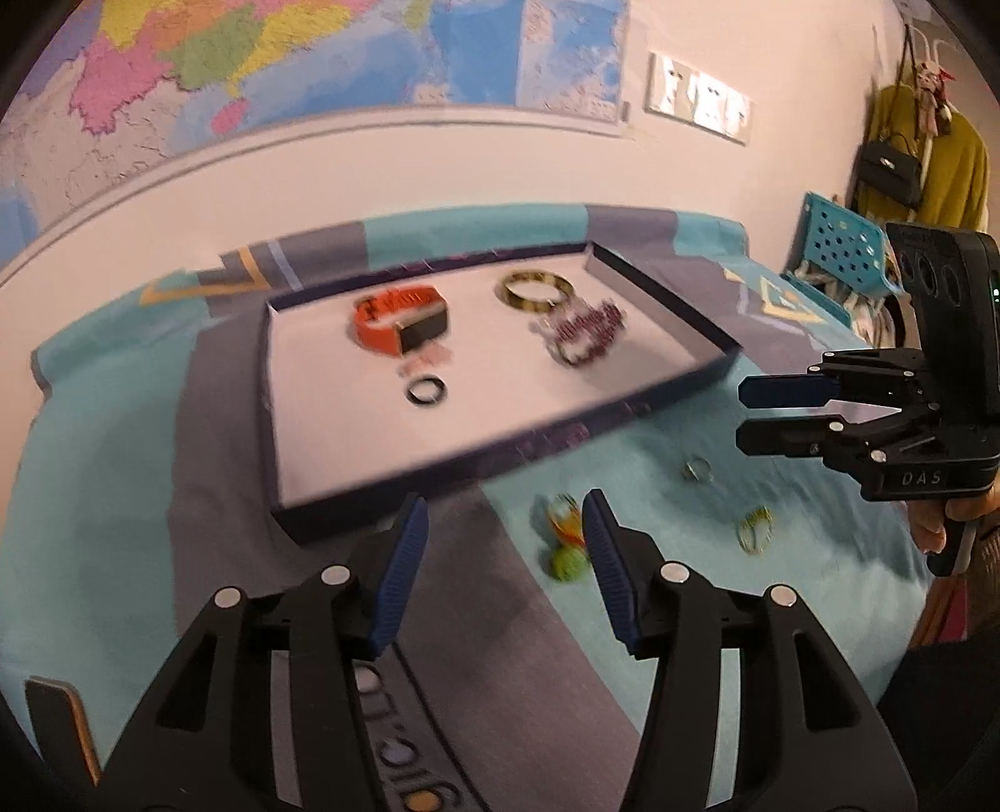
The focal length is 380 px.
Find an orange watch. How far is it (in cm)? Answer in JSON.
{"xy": [418, 328], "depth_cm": 23.7}
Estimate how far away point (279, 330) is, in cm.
24.7
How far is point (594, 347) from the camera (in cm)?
25.9
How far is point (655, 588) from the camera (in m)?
0.072
